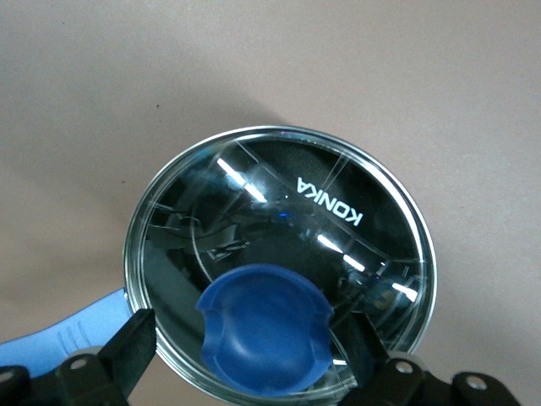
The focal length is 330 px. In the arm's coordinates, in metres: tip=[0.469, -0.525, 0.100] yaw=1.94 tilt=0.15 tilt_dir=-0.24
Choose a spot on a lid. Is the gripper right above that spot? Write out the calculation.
Lid: at (290, 198)
Going straight down, the gripper lands at: (252, 330)
Offset right in the image ≈ 0.018 m
Offset up in the image ≈ 0.056 m
Image right, in the arm's axes = (cos(yaw), sin(yaw)) = (cos(1.94), sin(1.94)) = (-0.361, 0.933)
Image up, in the arm's axes = (-sin(yaw), cos(yaw)) = (-0.933, -0.361)
Move = offset right × image right + offset up × image up = 0.018 × (-0.361, 0.933) + 0.056 × (-0.933, -0.361) = (-0.059, -0.003) m
Goal = tip + move = (0.469, -0.525) + (-0.059, -0.003) = (0.410, -0.528) m
Length of the move = √((-0.059)² + (-0.003)²) = 0.059 m
Lined up (within 0.02 m)? 0.059 ≥ 0.02, so no
